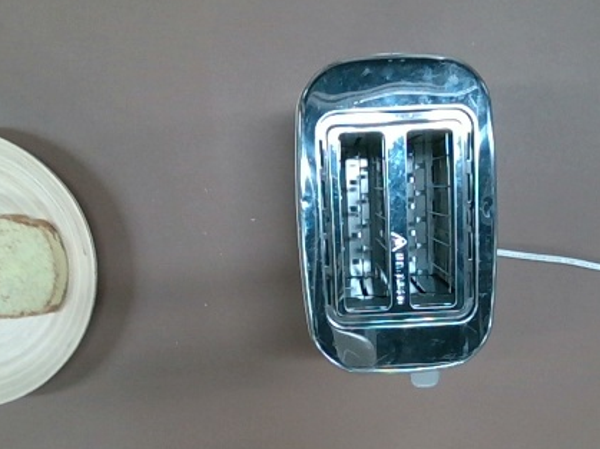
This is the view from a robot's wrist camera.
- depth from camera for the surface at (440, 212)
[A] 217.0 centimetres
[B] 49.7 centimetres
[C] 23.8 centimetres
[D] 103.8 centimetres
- [B]
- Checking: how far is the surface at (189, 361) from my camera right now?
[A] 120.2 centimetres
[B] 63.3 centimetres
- [B]
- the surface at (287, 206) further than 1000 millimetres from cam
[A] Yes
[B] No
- [B]
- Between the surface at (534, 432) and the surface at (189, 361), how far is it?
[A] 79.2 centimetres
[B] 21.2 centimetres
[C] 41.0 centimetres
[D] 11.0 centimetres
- [C]
